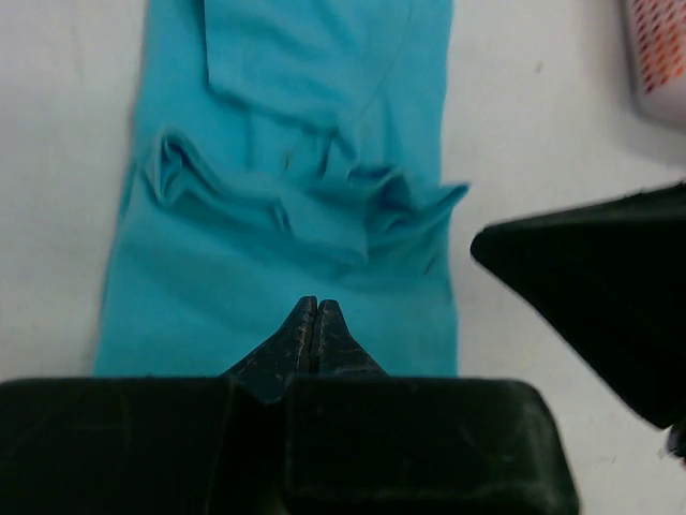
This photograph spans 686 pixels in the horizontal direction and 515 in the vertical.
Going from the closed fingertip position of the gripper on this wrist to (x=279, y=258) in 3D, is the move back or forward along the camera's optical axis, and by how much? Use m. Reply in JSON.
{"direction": "forward", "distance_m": 0.061}

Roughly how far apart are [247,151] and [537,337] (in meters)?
0.249

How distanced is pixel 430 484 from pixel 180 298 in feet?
0.612

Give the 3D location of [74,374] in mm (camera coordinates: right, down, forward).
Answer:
(-121, 53, 194)

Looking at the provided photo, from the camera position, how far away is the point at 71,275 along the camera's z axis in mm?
198

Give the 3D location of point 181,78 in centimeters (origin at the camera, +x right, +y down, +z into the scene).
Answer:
(-8.2, -9.7, 22.3)

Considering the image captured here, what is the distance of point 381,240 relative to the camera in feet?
0.770

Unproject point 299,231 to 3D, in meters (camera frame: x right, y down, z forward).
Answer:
(-0.018, -0.015, 0.210)

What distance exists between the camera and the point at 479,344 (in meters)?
0.293

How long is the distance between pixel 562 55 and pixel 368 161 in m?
0.260

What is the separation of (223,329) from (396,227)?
0.357 feet

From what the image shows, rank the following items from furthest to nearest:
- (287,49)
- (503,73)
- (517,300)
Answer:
(503,73)
(517,300)
(287,49)

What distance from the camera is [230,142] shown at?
230 mm

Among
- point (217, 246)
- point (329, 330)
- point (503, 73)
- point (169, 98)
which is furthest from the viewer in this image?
point (503, 73)

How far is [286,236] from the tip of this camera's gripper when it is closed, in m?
0.069

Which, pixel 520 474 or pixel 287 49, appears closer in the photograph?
pixel 520 474

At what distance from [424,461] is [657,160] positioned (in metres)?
0.514

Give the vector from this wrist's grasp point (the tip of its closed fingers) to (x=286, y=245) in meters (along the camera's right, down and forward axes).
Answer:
(-0.019, -0.025, 0.061)

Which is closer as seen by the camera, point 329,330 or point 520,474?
point 520,474

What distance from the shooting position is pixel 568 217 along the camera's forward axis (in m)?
0.136

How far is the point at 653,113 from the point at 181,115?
422mm

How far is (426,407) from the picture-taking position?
0.033 metres

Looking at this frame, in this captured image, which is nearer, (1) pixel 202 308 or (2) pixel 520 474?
(2) pixel 520 474

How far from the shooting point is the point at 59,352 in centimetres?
19.2

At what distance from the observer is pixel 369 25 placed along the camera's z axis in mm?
275

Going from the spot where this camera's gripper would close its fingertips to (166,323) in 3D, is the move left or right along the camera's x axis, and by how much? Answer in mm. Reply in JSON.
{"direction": "left", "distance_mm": 73}

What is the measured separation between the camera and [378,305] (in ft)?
0.782
